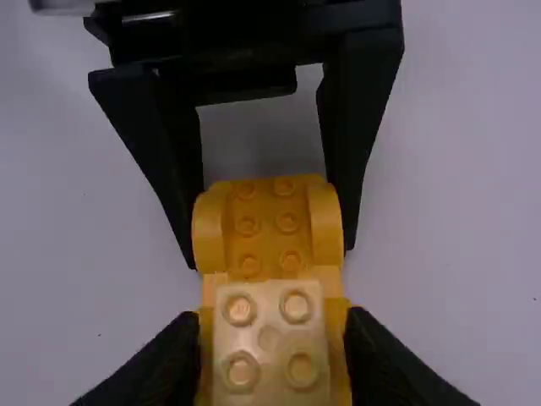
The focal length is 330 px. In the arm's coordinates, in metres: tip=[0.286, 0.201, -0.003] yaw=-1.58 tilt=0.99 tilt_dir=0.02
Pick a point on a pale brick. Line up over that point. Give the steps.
Pale brick: at (269, 339)
Spot straight below the gripper: (274, 329)
Error right in the picture ~ -0.002 m
Error up in the picture ~ -0.003 m
Picture right, in the arm's axes = (cos(yaw), sin(yaw)) = (cos(-1.58), sin(-1.58)) = (-0.009, -1.000)
Picture up, in the arm's axes = (-sin(yaw), cos(yaw)) = (1.000, -0.009)
Move = error right * picture right + error up * picture up = -0.002 * (-0.009, -1.000) + (-0.003) * (1.000, -0.009) = (-0.003, 0.002) m
Target = tip + move = (0.286, 0.201) + (-0.003, 0.002) = (0.283, 0.203) m
Length of the move = sqrt((-0.003)**2 + 0.002**2) = 0.004 m
Lined up before moving (within 0.02 m)? 0.004 < 0.02, so yes
